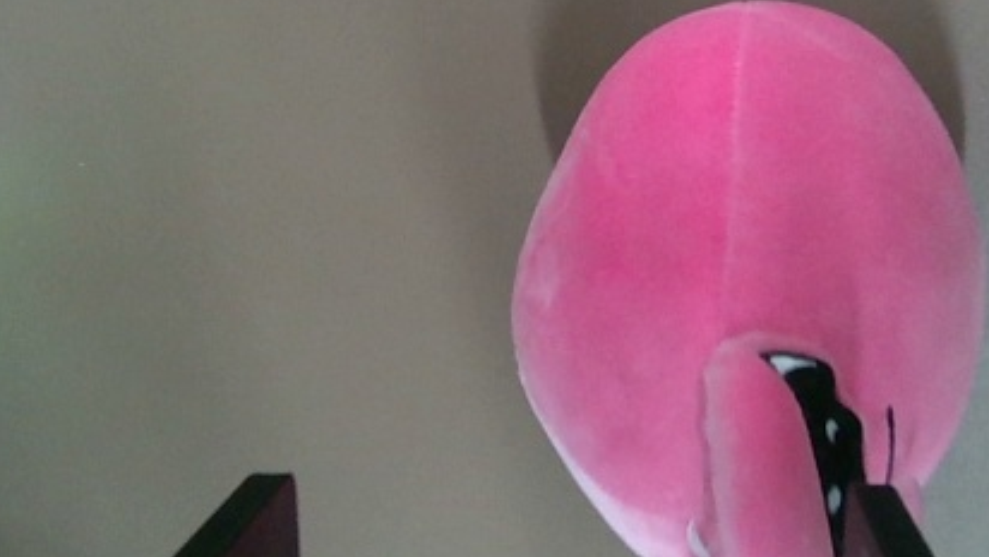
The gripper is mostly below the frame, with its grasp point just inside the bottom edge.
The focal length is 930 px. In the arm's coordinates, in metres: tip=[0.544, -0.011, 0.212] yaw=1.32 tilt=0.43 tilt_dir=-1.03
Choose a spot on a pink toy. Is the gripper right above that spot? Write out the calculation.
Pink toy: pixel (750, 274)
Going straight down, the gripper lands at: (666, 355)
Gap right in the image ≈ 0.018 m
Gap up in the image ≈ 0.021 m
Image right, in the arm's axes = (cos(yaw), sin(yaw)) = (cos(1.32), sin(1.32)) = (0.248, 0.969)
Image up, in the arm's axes = (-sin(yaw), cos(yaw)) = (-0.969, 0.248)
Move = gap right * image right + gap up * image up = 0.018 * (0.248, 0.969) + 0.021 * (-0.969, 0.248) = (-0.016, 0.023) m
Goal = tip + move = (0.544, -0.011) + (-0.016, 0.023) = (0.528, 0.012) m
Distance to move = sqrt((-0.016)^2 + 0.023^2) = 0.028 m
Lined up (within 0.02 m)? 0.028 >= 0.02, so no
